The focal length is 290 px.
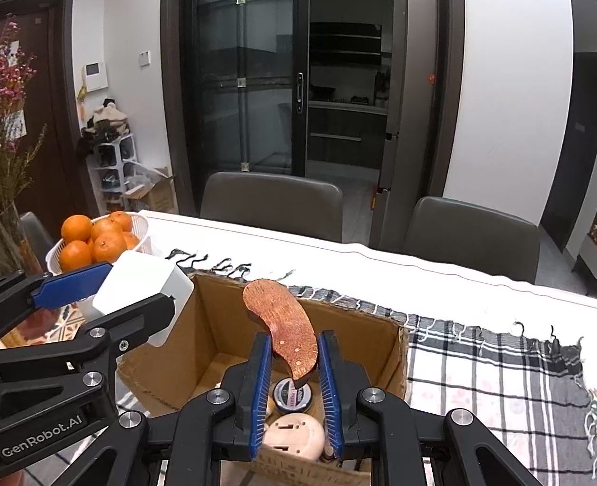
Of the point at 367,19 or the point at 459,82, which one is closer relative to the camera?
the point at 459,82

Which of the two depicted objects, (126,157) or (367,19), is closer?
(126,157)

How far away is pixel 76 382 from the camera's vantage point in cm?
6.5

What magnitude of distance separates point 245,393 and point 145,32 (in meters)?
1.961

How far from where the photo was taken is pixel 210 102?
1.518m

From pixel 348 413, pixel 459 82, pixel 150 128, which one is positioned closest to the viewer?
pixel 348 413

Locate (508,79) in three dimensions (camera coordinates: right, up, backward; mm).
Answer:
(929, 746, -897)

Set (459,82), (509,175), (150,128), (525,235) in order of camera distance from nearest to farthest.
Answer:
(525,235) → (459,82) → (509,175) → (150,128)

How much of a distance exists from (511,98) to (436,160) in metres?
0.505

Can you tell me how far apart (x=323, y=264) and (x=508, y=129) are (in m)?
1.161

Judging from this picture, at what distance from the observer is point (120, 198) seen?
162.8 centimetres

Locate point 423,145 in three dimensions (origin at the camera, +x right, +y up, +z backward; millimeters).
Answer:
(666, 529, -1404)

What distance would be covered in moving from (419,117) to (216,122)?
1132 millimetres

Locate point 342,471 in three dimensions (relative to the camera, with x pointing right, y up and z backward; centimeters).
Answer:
(3.0, -14.7, -14.5)

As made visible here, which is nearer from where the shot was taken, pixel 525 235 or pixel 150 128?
pixel 525 235

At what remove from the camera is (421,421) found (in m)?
0.065

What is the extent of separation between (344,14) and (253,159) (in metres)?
2.347

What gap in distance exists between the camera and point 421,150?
1423 mm

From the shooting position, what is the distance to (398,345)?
24.7cm

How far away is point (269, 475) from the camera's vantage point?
0.229m

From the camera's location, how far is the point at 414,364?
376mm

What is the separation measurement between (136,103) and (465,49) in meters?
1.836

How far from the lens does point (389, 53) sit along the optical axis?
266.7 centimetres
